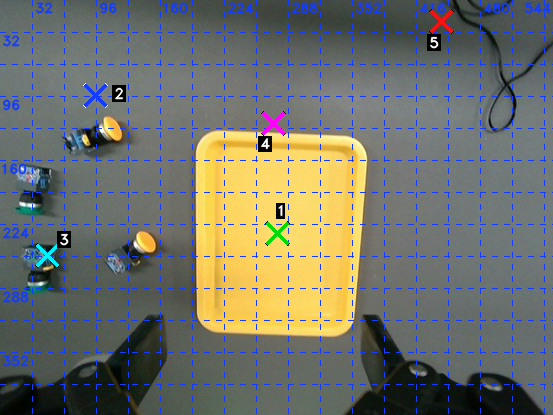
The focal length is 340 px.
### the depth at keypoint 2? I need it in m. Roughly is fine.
roughly 0.54 m

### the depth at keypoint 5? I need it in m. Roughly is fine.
roughly 0.51 m

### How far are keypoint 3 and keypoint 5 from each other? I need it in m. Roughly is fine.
roughly 0.75 m

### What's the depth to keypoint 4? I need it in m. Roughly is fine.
roughly 0.54 m

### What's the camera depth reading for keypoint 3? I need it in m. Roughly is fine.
roughly 0.57 m

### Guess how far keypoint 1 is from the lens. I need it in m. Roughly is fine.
roughly 0.57 m

